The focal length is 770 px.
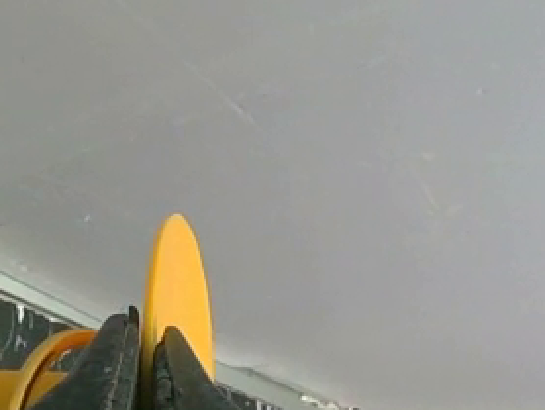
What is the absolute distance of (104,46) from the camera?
333mm

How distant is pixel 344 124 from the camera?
15.72 inches

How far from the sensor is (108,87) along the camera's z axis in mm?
361

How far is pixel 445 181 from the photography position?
1.509 feet

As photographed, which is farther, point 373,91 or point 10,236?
point 10,236

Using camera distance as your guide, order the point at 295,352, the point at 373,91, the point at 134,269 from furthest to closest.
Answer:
the point at 295,352
the point at 134,269
the point at 373,91

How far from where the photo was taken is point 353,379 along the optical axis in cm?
89.5

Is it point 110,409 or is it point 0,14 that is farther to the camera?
point 0,14

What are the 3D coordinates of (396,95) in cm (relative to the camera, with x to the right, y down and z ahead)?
(5.7, -5.2, 37.9)

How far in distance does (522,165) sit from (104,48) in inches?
9.47

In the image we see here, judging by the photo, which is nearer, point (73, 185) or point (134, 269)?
point (73, 185)

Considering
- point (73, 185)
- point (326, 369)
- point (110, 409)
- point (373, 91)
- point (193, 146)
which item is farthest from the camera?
point (326, 369)

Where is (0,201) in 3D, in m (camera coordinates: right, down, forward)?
(-0.168, -0.003, 0.458)

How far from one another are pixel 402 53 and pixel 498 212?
0.183 metres

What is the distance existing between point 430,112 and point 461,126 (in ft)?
0.074

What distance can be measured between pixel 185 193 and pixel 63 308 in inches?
7.30

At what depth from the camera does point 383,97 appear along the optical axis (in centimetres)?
38.0

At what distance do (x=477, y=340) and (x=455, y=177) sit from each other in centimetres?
33.8

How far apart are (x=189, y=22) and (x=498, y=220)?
271 millimetres

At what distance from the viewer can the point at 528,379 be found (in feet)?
2.856

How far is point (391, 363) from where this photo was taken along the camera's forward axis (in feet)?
2.735

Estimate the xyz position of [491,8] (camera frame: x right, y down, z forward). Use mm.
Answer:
(86, -78, 326)

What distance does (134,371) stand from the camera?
113mm
